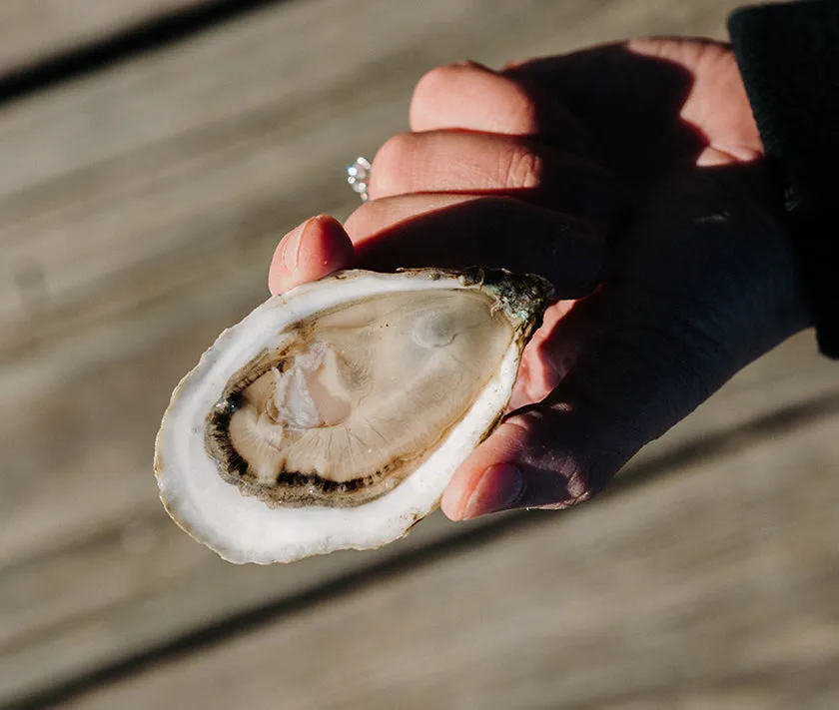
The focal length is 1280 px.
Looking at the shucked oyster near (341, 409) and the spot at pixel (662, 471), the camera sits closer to the shucked oyster near (341, 409).
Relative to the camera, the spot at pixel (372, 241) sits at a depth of 288 millimeters.
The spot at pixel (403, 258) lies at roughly 284 millimeters from the camera.
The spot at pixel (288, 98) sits 369 millimeters from the camera.
